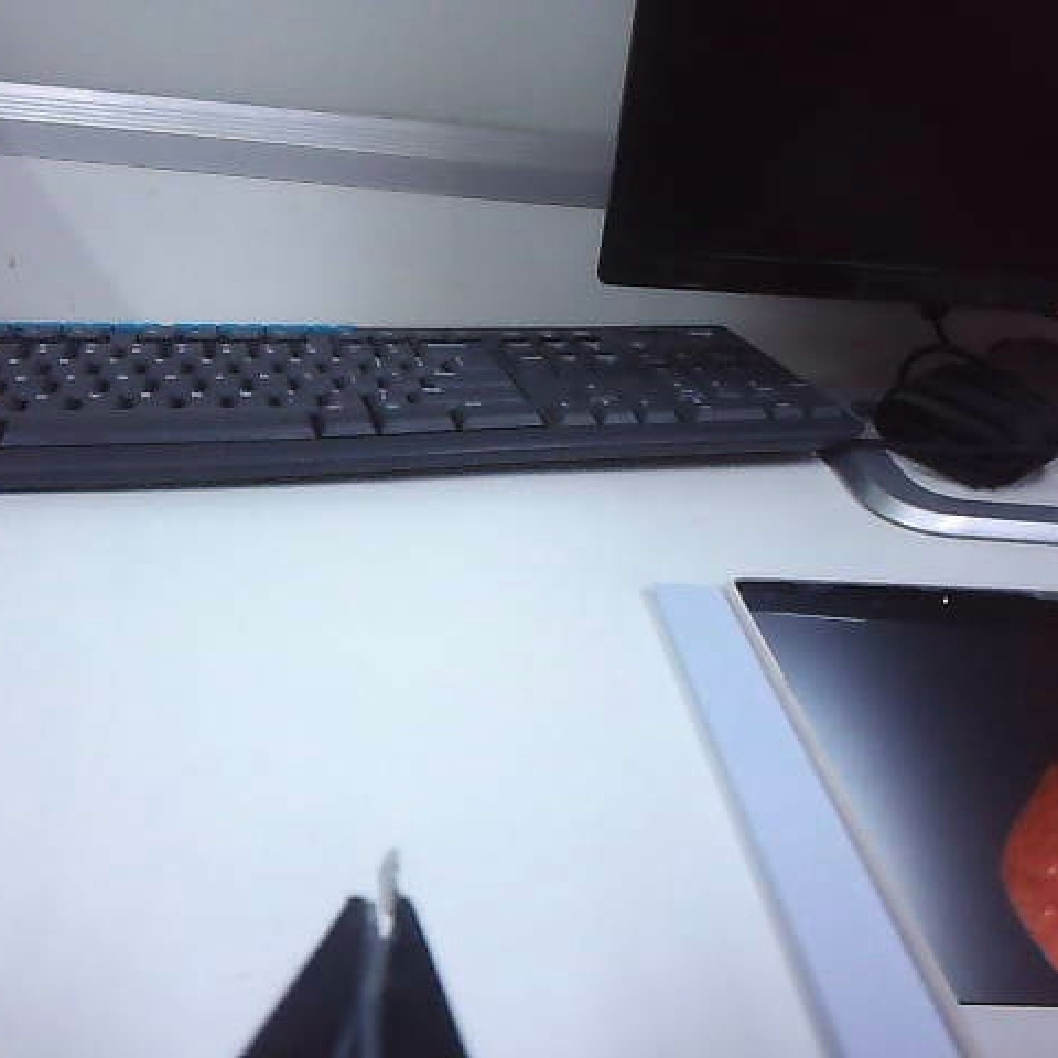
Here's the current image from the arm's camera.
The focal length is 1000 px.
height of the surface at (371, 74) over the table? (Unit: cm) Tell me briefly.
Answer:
Measured up from the table, the surface at (371, 74) is at 13 cm.
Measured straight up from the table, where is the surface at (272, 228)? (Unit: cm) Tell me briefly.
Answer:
The surface at (272, 228) is 5 cm above the table.
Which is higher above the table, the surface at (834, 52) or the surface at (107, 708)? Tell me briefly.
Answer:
Of the surface at (834, 52) and the surface at (107, 708), the surface at (834, 52) is higher.
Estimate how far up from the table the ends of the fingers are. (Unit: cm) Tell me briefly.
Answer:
The fingertips are 11 cm off the table.
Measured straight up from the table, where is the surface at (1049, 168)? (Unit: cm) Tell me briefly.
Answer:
The surface at (1049, 168) is 14 cm above the table.
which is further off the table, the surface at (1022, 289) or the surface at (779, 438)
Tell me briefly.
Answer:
Of the surface at (1022, 289) and the surface at (779, 438), the surface at (1022, 289) is higher.
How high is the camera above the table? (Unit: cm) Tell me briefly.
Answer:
The lens's height over the table is 19 cm.
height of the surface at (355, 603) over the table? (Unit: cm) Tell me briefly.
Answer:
Relative to the table, the height of the surface at (355, 603) is 0 cm.
